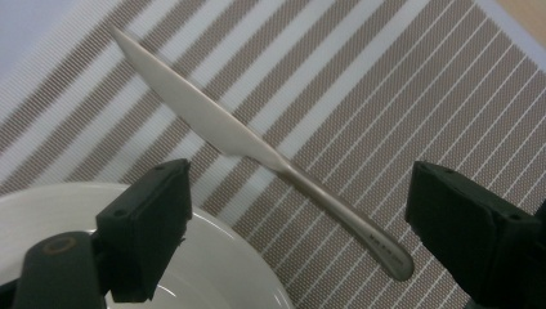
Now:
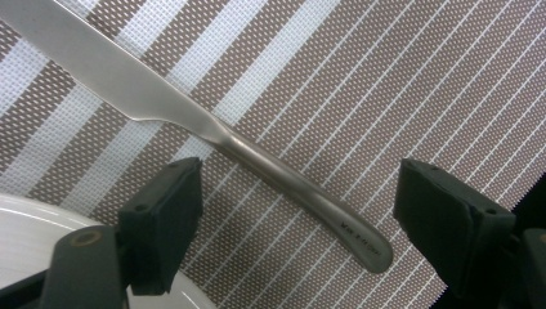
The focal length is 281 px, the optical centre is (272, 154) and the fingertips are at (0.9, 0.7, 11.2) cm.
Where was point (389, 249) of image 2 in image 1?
[410, 259]
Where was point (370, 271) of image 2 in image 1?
[395, 279]
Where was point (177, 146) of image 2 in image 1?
[250, 173]
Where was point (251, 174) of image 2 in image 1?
[301, 195]
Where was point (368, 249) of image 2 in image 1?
[393, 258]
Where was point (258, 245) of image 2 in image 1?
[305, 251]
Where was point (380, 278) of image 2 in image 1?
[405, 288]
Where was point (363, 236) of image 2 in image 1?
[388, 247]
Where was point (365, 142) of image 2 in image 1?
[389, 169]
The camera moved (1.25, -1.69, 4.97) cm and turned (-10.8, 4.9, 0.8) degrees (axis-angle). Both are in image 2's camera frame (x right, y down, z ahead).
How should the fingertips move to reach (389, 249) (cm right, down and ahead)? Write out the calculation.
In image 1: (410, 259)
Lens distortion: small
Corrected for the turn = (410, 259) rotated by (10.8, -4.9, -0.8) degrees = (376, 198)
Shift in y = 198 − 249 = -51 px
Pixels from centre = 198 − 154 = 44 px
Depth = (focal length × move down − pixels from centre × move ahead) ÷ shift = (281 × (-1.69) − 44 × 4.97) ÷ (-51) = (-474.89 − 218.68) ÷ (-51) = -693.57 ÷ (-51) = 13.6 cm
Right of the camera = (x − centre x) × depth ÷ focal length = (389 − 272) × 13.6 ÷ 281 = 5.7 cm
Down from the camera = (y − centre y) × depth ÷ focal length = (249 − 154) × 13.6 ÷ 281 = 4.6 cm
Offset = (right, down, depth) − fingertips = (5.7, 4.6, 13.6) − (0.9, 0.7, 11.2) = (4.8, 3.9, 2.4) cm
Would the fingertips close on that exact spot? no
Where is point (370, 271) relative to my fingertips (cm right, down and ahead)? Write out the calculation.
In image 1: (395, 279)
Lens distortion: small
Corrected for the turn = (395, 279) rotated by (10.8, -4.9, -0.8) degrees = (362, 216)
Shift in y = 216 − 271 = -55 px
Pixels from centre = 216 − 154 = 62 px
Depth = (focal length × move down − pixels from centre × move ahead) ÷ shift = (281 × (-1.69) − 62 × 4.97) ÷ (-55) = (-474.89 − 308.14) ÷ (-55) = -783.03 ÷ (-55) = 14.2 cm
Right of the camera = (x − centre x) × depth ÷ focal length = (370 − 272) × 14.2 ÷ 281 = 5.0 cm
Down from the camera = (y − centre y) × depth ÷ focal length = (271 − 154) × 14.2 ÷ 281 = 5.9 cm
Offset = (right, down, depth) − fingertips = (5.0, 5.9, 14.2) − (0.9, 0.7, 11.2) = (4.1, 5.2, 3.0) cm
Would the fingertips close on that exact spot? no
